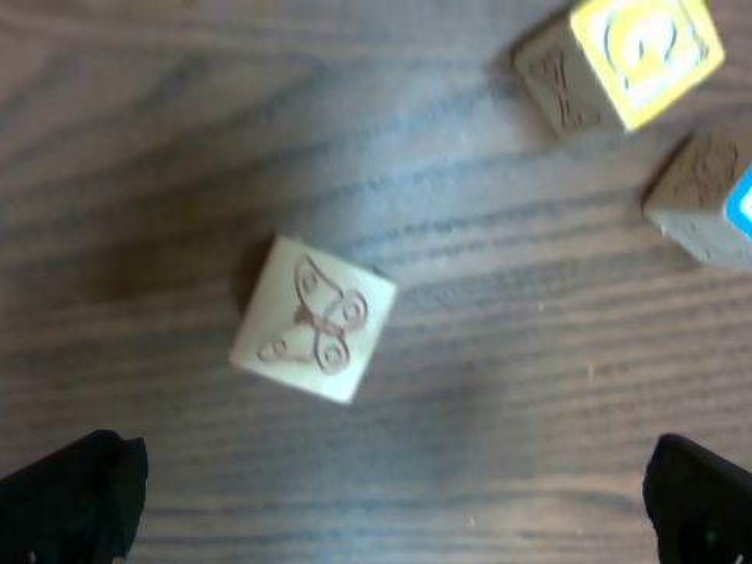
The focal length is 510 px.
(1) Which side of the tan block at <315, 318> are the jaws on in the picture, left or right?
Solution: right
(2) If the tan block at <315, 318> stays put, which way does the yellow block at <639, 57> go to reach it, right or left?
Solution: left
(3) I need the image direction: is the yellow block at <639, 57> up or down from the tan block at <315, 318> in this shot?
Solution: up
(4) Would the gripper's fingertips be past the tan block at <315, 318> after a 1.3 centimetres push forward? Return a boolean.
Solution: false
